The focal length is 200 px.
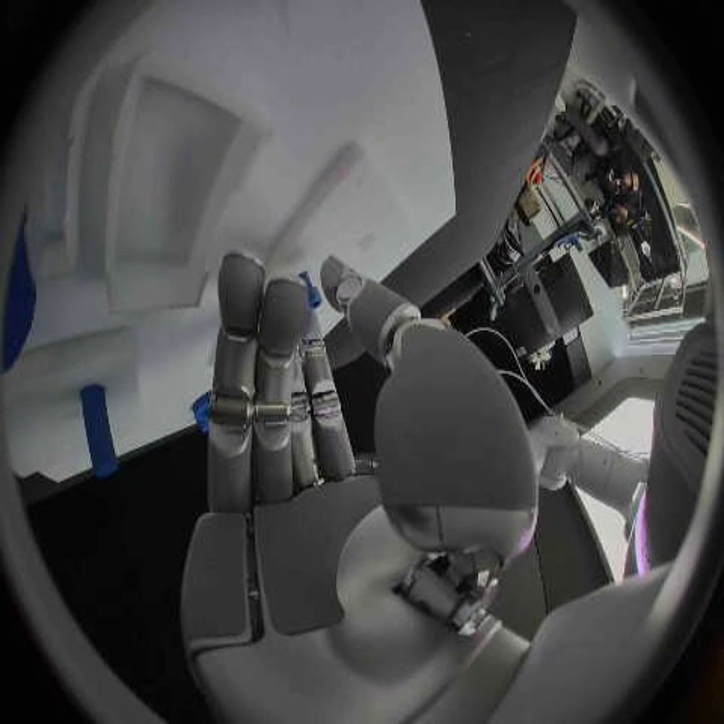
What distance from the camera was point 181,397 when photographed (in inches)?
6.26

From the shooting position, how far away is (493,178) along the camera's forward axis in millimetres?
158

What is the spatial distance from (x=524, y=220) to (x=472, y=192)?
1.040 meters

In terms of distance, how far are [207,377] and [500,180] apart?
0.365 meters

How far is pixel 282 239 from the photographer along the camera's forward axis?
98 millimetres

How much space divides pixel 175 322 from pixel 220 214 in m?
0.063

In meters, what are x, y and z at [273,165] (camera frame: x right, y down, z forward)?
(-0.033, -0.063, 0.063)

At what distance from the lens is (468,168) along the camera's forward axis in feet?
0.424

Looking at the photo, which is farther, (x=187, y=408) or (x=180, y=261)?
(x=187, y=408)

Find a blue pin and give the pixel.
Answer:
[97,430]

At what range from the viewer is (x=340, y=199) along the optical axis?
97mm

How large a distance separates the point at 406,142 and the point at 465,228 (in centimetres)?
21.5

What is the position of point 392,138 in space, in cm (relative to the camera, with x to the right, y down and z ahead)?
(1.9, -9.0, 7.8)

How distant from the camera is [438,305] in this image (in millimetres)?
1236

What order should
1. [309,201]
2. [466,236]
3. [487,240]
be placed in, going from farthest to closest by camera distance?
[487,240] > [466,236] > [309,201]

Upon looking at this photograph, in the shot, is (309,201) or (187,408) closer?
(309,201)

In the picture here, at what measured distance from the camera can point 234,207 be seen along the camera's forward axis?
2.65 inches

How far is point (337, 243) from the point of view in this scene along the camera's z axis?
0.421 ft
